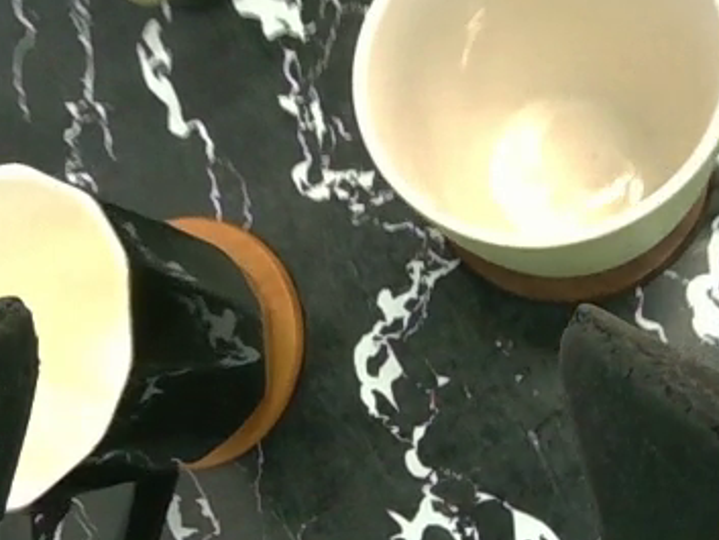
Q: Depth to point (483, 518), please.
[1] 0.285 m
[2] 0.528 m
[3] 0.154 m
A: 1
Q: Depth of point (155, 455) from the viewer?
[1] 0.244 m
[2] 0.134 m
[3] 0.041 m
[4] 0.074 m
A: 1
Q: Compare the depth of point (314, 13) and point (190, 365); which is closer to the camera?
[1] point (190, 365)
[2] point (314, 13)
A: 1
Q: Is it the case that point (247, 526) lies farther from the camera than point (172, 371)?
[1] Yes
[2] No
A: 1
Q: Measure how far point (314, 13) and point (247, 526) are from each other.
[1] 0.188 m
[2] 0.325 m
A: 1
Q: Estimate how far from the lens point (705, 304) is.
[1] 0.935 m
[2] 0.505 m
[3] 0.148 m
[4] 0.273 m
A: 4
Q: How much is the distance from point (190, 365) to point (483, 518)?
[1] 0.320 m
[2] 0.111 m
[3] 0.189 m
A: 2
